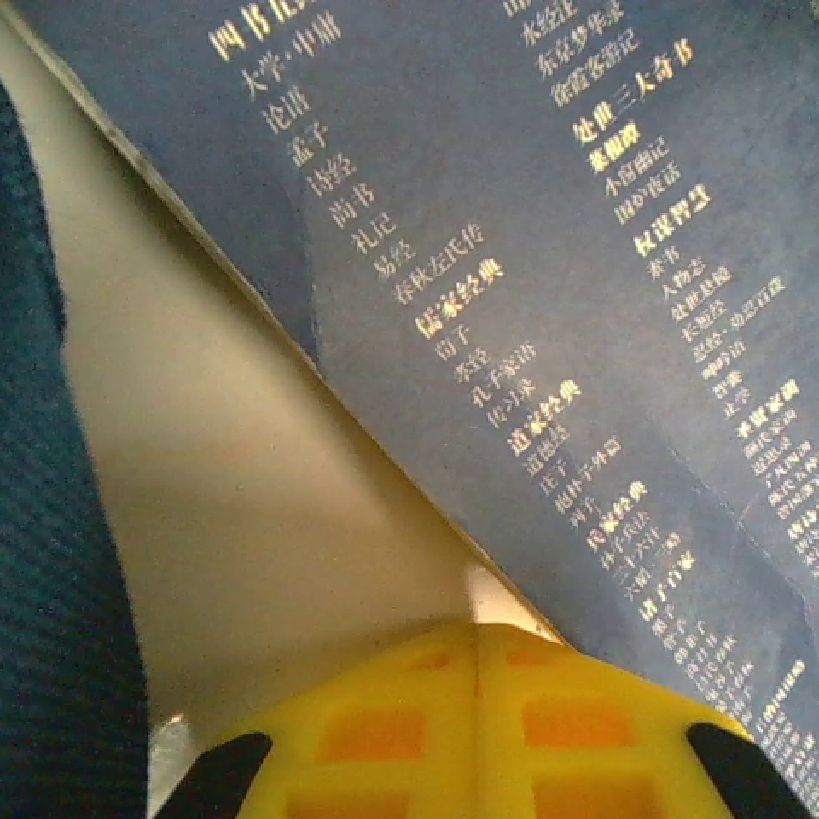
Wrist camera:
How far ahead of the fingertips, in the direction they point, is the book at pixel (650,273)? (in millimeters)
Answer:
The book at pixel (650,273): 9 millimeters.
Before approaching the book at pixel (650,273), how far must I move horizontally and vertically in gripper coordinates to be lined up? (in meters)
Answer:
Move the gripper 0.020 meters to the right and 0.052 meters up.
